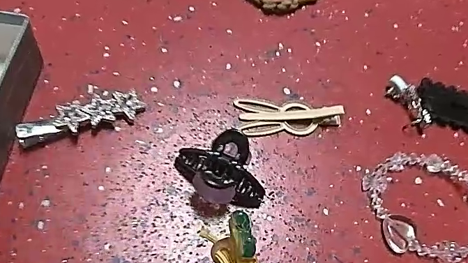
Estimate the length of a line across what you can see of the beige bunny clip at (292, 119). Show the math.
Physical size ≈ 5.4 cm
Edges: (238, 117), (340, 121)
Size in the image = √((340 − 238)² + (121 − 117)²) = 102 px
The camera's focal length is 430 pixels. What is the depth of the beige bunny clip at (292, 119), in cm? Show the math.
Depth = focal length × physical size / size in the image = 430 × 5.4 / 102 = 22.8 cm
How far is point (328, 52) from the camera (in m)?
0.241
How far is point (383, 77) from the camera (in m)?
0.242
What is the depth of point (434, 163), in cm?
21.8
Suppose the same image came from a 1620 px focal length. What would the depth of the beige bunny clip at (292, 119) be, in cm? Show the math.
Depth = focal length × physical size / size in the image = 1620 × 5.4 / 102 = 85.8 cm
